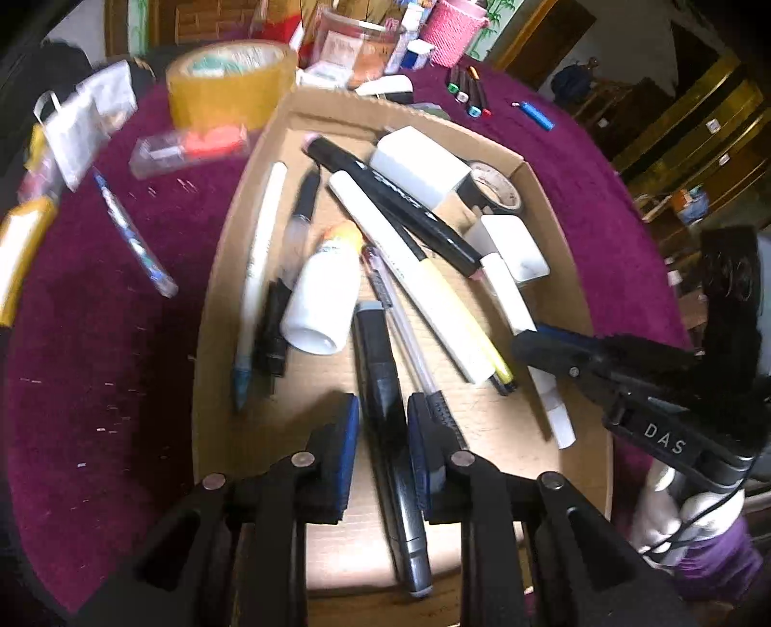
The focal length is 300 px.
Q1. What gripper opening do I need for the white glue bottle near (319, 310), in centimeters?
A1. About 2.7 cm.

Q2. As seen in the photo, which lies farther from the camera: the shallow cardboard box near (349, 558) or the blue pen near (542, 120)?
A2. That's the blue pen.

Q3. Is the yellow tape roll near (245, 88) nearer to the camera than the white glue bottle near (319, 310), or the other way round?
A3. The closer one is the white glue bottle.

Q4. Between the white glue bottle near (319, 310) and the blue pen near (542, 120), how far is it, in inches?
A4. Around 21.8 in.

